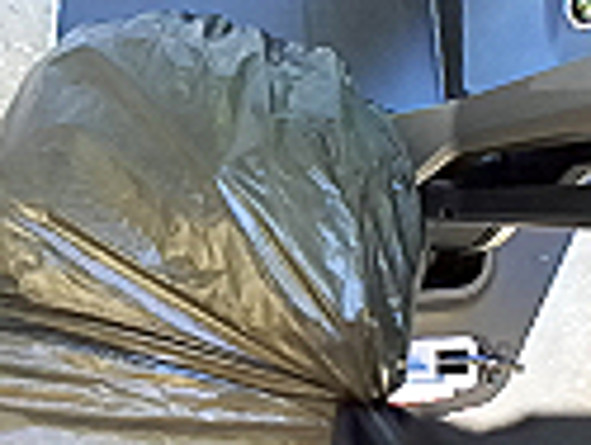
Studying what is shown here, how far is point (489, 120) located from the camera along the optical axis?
238 mm

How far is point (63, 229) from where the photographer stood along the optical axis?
131 mm

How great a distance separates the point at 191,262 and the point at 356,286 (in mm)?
51

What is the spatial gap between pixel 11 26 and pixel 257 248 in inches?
27.15

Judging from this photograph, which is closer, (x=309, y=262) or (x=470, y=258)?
(x=309, y=262)

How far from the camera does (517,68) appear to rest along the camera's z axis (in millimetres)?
528

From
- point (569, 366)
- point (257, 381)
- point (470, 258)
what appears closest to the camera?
point (257, 381)

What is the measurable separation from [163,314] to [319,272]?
4.8cm

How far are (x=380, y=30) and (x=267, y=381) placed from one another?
19.04 inches

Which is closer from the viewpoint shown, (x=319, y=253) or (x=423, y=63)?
(x=319, y=253)

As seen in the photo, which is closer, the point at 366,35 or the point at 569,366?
the point at 366,35

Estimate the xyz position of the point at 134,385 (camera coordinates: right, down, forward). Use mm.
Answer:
(-47, 47, 123)

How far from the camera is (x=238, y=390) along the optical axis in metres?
0.124

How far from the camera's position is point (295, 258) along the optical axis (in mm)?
132

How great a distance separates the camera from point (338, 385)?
126mm

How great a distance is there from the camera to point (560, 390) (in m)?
1.146

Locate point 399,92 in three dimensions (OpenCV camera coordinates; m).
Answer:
(0.122, -0.153, 0.505)

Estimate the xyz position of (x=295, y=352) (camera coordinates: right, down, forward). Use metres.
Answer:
(0.000, 0.038, 0.126)

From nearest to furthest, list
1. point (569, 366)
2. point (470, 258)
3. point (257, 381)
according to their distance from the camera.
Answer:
point (257, 381)
point (470, 258)
point (569, 366)

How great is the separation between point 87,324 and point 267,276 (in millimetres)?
56

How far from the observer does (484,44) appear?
1.692 feet

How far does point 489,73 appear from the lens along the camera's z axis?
0.514m

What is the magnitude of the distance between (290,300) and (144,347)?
4.5cm
